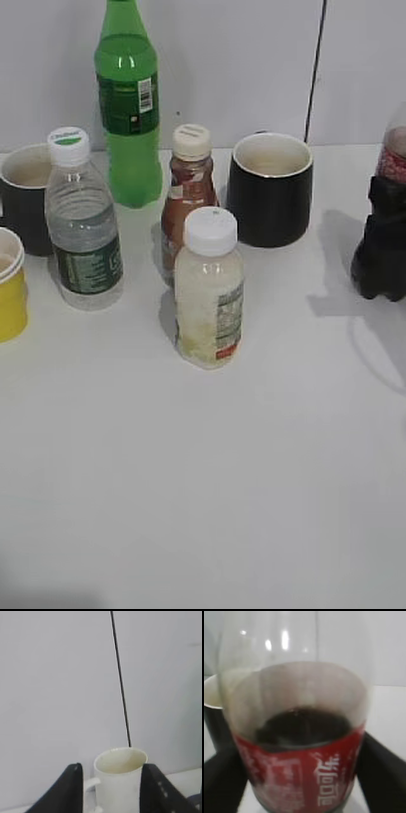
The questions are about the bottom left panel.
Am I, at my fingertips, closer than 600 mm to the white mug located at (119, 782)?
yes
